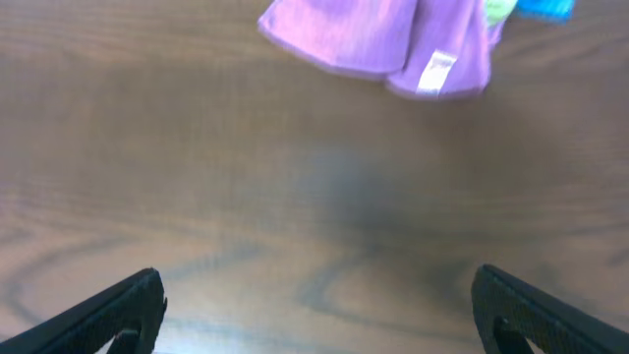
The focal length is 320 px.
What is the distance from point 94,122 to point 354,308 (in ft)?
0.936

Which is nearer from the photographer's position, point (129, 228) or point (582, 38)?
point (129, 228)

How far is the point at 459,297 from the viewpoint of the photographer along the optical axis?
229mm

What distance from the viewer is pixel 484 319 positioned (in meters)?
0.087

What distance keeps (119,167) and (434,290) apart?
0.917 ft

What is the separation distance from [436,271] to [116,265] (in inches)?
9.75

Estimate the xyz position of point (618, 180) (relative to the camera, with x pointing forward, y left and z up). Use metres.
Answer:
(0.249, -0.242, -0.004)

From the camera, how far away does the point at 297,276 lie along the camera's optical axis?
23.9 cm

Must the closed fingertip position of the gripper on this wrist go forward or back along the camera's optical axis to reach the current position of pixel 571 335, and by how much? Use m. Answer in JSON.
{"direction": "back", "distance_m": 0.036}

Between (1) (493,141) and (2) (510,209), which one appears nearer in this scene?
(2) (510,209)

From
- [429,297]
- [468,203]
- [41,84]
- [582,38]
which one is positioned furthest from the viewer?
[41,84]

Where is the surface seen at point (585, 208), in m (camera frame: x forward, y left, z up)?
(0.244, -0.211, -0.026)

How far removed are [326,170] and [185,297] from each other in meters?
0.147

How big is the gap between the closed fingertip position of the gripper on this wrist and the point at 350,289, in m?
0.150

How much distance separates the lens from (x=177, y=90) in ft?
1.004

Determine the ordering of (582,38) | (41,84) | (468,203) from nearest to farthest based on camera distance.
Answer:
1. (468,203)
2. (582,38)
3. (41,84)

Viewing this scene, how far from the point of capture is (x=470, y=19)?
266 millimetres

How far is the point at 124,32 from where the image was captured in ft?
1.105

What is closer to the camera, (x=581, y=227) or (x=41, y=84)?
(x=581, y=227)

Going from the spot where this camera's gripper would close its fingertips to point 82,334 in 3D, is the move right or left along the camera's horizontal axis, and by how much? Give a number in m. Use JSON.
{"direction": "left", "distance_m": 0.049}

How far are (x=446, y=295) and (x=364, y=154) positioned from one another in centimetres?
12.5

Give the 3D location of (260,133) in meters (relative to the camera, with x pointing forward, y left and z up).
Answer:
(0.285, 0.045, 0.038)

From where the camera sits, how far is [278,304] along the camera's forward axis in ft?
0.765

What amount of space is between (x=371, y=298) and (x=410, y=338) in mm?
37

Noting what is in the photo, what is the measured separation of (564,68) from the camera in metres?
0.288

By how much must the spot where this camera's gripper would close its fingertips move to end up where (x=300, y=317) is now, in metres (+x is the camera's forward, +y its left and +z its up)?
(0.134, 0.008, -0.067)

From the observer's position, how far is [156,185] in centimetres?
27.2
